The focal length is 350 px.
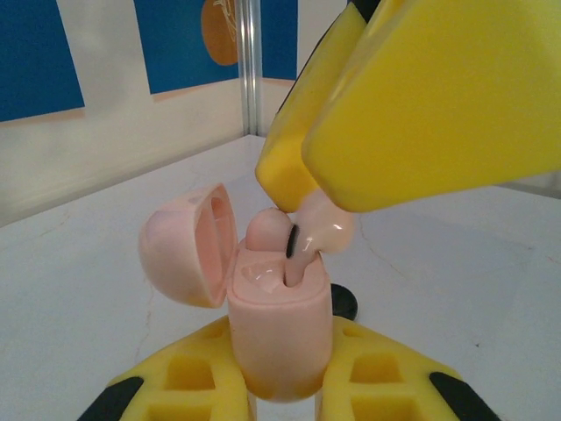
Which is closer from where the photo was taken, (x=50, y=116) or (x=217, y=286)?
(x=217, y=286)

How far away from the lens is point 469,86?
0.042 m

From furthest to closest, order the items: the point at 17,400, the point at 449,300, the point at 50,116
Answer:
the point at 50,116 → the point at 449,300 → the point at 17,400

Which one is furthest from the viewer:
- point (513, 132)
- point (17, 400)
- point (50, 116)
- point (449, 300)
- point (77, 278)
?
point (50, 116)

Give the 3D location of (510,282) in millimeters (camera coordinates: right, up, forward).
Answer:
(241, -77, 358)

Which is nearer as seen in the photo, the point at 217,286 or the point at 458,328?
the point at 217,286

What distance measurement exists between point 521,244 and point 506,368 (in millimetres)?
208

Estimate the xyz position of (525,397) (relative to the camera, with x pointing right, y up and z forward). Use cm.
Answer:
(17.7, -13.6, 24.8)

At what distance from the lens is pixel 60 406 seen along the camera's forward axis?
24.5cm

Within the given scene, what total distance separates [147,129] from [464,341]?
1.974ft

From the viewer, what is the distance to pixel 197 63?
707mm

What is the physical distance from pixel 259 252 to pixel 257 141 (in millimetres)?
730

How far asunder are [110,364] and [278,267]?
0.879 ft

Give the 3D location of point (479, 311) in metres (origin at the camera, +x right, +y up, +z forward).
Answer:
(0.187, -0.096, 0.322)

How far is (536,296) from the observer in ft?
1.117

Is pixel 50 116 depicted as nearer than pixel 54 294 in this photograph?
No

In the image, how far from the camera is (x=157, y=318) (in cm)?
31.9

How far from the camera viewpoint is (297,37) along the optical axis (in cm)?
73.7

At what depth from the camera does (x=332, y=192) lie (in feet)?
0.181

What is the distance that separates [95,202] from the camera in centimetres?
52.9

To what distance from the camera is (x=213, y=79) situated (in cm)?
75.2

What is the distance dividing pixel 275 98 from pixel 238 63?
0.117m

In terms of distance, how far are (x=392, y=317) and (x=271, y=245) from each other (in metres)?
0.273
